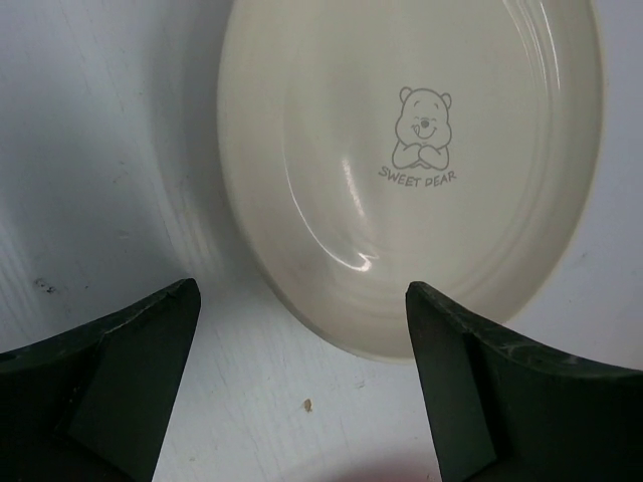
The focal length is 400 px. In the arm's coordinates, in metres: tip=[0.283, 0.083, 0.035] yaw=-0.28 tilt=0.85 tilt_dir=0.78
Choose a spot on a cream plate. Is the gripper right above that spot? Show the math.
Cream plate: pixel (423, 181)
Spot straight below the gripper: (289, 283)
Error right in the image ≈ 0.072 m
Error up in the image ≈ 0.039 m
Image right, in the arm's axes = (cos(yaw), sin(yaw)) = (cos(-0.28), sin(-0.28)) = (0.961, -0.276)
Image up, in the arm's axes = (-sin(yaw), cos(yaw)) = (0.276, 0.961)
Move = error right × image right + error up × image up = 0.072 × (0.961, -0.276) + 0.039 × (0.276, 0.961) = (0.080, 0.018) m
Target = tip + move = (0.283, 0.083) + (0.080, 0.018) = (0.363, 0.101) m
Distance to move = √(0.080² + 0.018²) = 0.082 m
Lined up (within 0.02 m)? 0.082 ≥ 0.02, so no
